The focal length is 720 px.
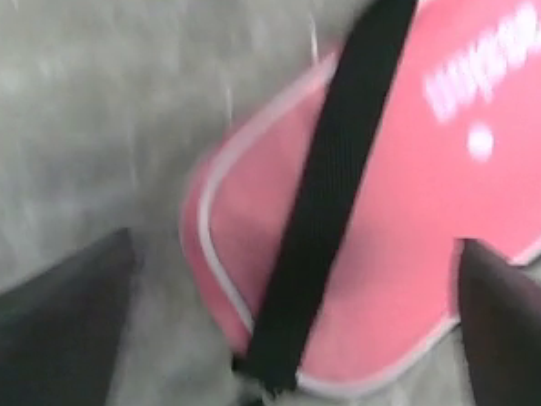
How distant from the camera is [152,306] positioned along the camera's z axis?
0.756 feet

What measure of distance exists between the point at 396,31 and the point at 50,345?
0.16m

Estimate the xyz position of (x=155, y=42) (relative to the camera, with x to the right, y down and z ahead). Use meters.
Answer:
(-0.035, -0.049, 0.220)

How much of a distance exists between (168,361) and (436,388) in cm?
11.0

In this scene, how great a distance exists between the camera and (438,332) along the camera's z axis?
0.24 m

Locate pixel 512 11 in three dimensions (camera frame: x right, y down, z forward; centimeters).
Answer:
(8.4, -6.6, 23.9)

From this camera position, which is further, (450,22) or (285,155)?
(450,22)

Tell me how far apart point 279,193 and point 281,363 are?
0.05 metres

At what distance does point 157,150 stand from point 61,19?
1.88 inches

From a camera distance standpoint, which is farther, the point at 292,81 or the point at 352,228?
the point at 292,81

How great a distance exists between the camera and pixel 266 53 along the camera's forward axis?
235 mm

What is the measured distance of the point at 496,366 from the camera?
0.360ft

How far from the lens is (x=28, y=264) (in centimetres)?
21.4

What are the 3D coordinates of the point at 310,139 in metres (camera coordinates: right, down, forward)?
(0.012, -0.019, 0.210)

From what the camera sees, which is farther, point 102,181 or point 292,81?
point 292,81

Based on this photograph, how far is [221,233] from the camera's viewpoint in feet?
0.68

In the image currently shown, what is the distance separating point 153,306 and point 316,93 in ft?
0.28

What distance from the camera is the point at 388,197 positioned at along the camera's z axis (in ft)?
0.73

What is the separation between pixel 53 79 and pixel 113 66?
0.02 meters

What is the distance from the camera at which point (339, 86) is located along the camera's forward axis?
21.4cm

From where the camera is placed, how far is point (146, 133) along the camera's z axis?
223 mm
